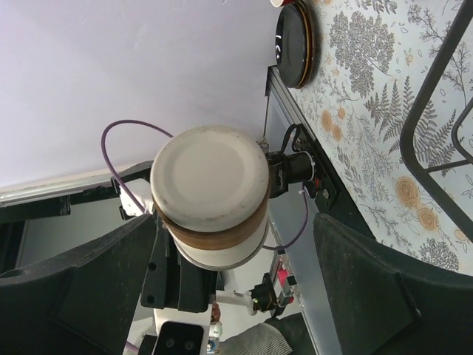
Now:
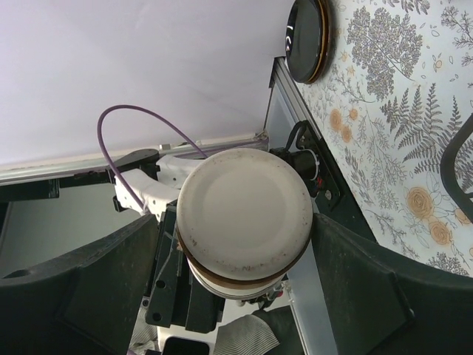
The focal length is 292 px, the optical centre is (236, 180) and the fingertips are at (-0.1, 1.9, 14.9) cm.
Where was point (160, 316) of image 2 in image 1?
[154, 299]
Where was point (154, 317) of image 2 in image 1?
[148, 300]
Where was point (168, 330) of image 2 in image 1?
[163, 313]
